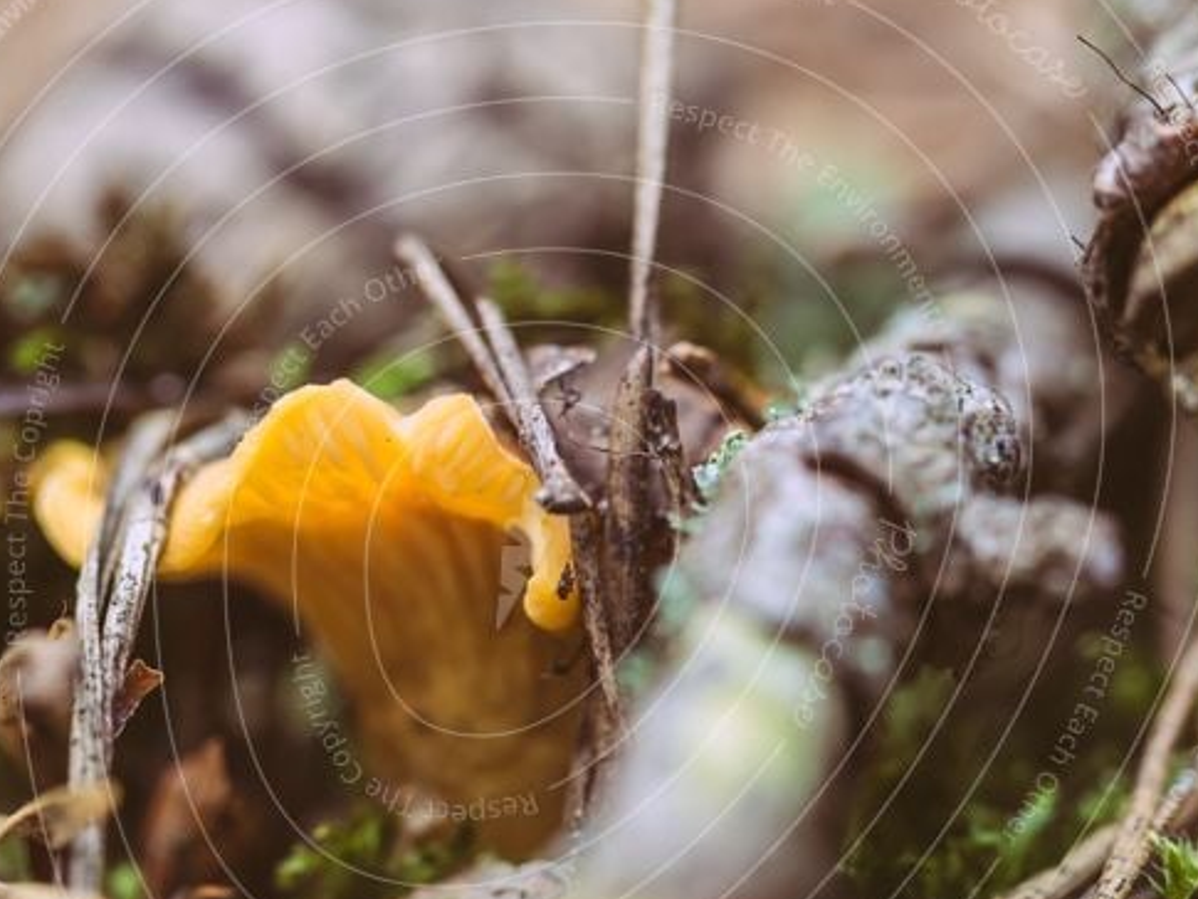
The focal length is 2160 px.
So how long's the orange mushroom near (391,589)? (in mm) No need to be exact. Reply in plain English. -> Lengthwise, the orange mushroom near (391,589) comes in at around 33 mm.
